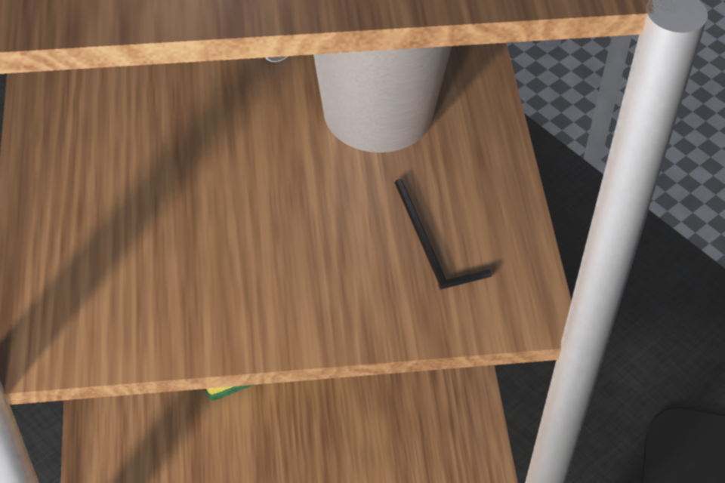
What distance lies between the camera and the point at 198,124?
1.993 feet

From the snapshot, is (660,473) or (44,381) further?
(660,473)

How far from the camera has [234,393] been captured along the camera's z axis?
73.1cm

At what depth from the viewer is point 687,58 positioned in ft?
1.297

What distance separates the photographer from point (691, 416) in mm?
937

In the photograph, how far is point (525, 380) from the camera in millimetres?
965

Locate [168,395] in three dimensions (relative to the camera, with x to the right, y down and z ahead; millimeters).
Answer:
(-109, 86, 729)

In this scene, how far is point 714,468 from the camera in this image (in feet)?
2.992

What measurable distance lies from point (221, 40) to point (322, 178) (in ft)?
0.695

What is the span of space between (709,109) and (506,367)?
4.889 ft

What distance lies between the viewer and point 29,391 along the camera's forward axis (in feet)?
1.698

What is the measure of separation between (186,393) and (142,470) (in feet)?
0.171

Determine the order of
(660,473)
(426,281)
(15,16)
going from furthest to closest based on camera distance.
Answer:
(660,473) > (426,281) > (15,16)

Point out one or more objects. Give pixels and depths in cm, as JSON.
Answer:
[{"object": "hex key", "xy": [429, 248], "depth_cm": 56.1}]

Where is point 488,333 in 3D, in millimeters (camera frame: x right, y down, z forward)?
(52, 38, 539)

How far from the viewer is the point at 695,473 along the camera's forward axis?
909mm

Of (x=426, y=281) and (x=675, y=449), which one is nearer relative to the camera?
(x=426, y=281)

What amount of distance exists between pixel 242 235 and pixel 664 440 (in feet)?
1.537
